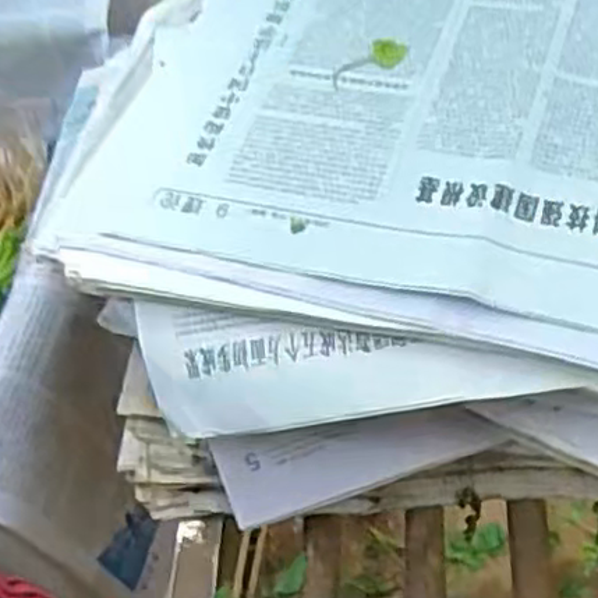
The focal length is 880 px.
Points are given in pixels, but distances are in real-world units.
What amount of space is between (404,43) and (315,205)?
11.7 centimetres

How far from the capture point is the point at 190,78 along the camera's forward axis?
1.701 ft

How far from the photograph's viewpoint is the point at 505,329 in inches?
15.26

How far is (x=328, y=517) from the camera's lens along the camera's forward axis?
1.593ft

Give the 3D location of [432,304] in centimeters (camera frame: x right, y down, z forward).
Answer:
(6.2, 0.3, 39.9)

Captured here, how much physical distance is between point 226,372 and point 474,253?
13.0 centimetres

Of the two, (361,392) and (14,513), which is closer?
(361,392)

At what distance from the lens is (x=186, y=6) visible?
0.560 m

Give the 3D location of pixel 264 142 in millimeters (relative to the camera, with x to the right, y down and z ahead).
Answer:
(-15, -78, 472)

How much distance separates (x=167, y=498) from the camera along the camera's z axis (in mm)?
492

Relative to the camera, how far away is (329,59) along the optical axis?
498mm

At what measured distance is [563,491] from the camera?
462mm

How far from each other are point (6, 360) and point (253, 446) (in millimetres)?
197

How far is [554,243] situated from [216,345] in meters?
0.167

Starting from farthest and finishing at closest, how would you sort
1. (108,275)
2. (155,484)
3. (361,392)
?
(155,484)
(108,275)
(361,392)

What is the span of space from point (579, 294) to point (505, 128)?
0.338 feet

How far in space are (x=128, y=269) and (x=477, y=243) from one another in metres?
0.166

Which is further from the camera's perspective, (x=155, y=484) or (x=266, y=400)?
(x=155, y=484)

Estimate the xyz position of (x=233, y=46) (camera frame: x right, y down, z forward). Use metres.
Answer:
(-0.032, -0.136, 0.517)

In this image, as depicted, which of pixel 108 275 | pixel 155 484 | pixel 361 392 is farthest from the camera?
pixel 155 484

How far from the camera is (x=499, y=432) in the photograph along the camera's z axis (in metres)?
0.431

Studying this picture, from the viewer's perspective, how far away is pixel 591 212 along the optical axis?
1.351 feet
